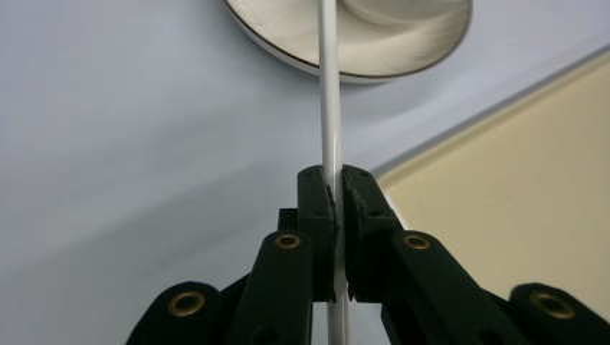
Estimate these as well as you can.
Comparing how far point (521, 107) and the glossy spoon at pixel (330, 92) are from the camera, the nearer is the glossy spoon at pixel (330, 92).
Comparing how far point (105, 236) and point (171, 45) are from the camera, the nearer is point (105, 236).
Comparing how far point (397, 246) and point (527, 235) are from the camera, the nearer is point (397, 246).
Comparing how far point (507, 137) and point (386, 78) are from the camera, the nearer is point (386, 78).
